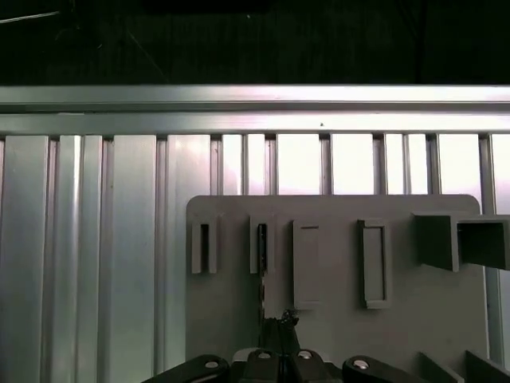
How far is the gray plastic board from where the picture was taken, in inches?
8.6 inches
